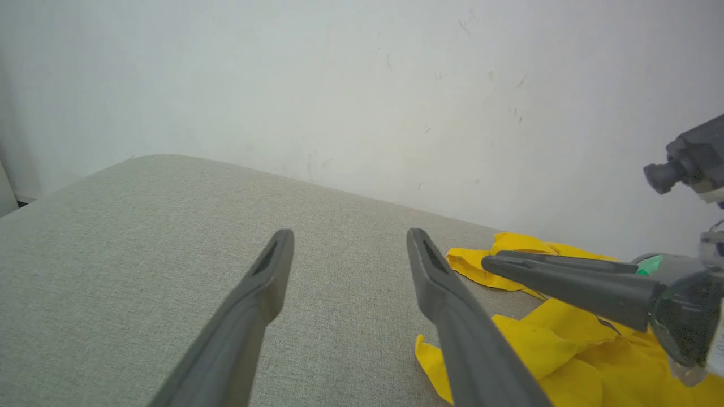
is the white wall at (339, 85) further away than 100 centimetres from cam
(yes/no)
no
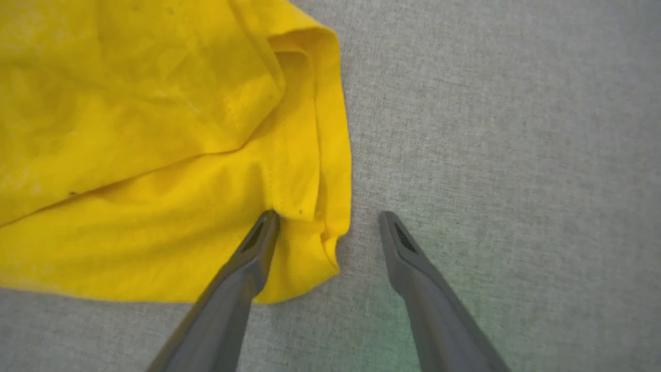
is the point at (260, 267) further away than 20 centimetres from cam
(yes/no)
no
